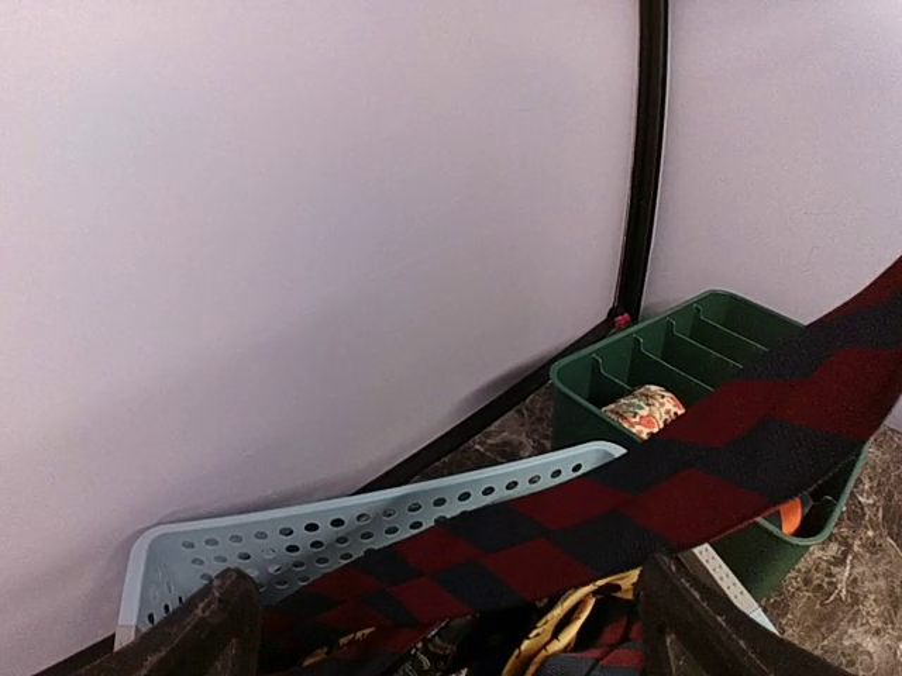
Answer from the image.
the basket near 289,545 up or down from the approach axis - Down
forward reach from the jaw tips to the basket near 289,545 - 11.9 cm
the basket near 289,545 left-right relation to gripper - Left
